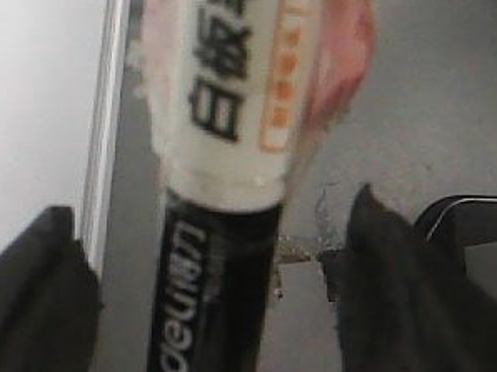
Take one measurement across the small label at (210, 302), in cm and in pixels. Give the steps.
Real span ≈ 1.4 cm
Opposite edges: (156, 295), (263, 309)
Span in pixels = √((263 - 156)² + (309 - 295)²) = 108 px
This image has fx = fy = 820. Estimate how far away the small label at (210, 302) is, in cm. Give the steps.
Depth = focal length · real span / span in pixels = 820 · 1.4 / 108 = 10.6 cm
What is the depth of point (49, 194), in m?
0.40
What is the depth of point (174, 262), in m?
0.10
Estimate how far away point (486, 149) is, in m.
1.13
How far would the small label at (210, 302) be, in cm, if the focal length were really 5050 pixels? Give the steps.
Depth = focal length · real span / span in pixels = 5050 · 1.4 / 108 = 65.5 cm
